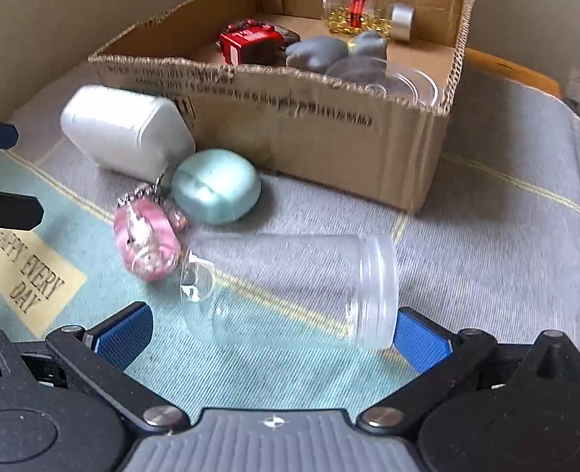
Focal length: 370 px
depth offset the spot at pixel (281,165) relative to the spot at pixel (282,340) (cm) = 5.4
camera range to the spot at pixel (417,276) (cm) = 20.0
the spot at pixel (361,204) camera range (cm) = 23.0
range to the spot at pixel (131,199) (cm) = 22.2
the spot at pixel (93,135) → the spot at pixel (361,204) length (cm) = 18.0
